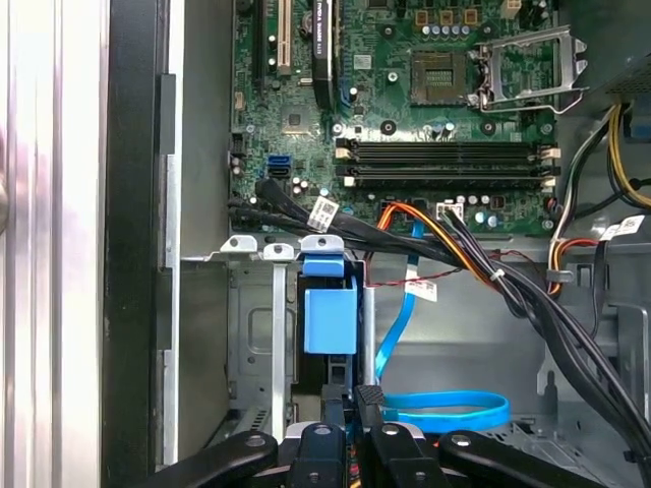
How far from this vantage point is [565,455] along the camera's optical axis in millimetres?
269

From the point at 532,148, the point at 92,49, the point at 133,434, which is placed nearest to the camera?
the point at 133,434

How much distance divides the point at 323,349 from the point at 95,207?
0.267m

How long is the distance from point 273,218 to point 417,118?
0.140 metres

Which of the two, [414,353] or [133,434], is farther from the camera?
[414,353]

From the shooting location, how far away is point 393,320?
1.035ft

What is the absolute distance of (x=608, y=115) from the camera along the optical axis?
288 millimetres

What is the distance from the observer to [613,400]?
7.45 inches

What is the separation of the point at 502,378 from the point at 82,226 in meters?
0.362

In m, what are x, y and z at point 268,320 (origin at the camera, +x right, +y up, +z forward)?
(-0.044, -0.057, 0.320)

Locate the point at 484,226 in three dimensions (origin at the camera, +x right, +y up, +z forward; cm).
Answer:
(12.0, 1.7, 29.9)

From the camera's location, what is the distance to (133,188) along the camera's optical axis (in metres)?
0.151

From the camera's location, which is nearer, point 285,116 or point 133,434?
point 133,434

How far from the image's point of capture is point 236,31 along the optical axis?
312 millimetres

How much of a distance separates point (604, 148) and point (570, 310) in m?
0.137

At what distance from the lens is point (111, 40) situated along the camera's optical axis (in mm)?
152

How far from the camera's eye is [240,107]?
1.004 ft

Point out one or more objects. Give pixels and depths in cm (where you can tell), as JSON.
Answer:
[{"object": "blue carrier", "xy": [331, 318], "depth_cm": 16.2}, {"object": "blue flat cable", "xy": [448, 410]}]
